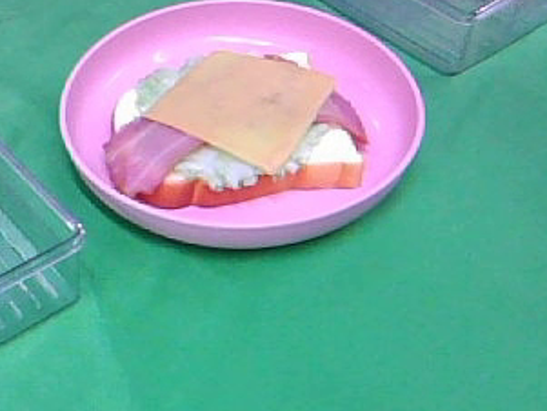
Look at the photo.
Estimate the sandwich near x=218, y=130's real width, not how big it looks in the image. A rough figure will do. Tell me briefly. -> 6 inches wide.
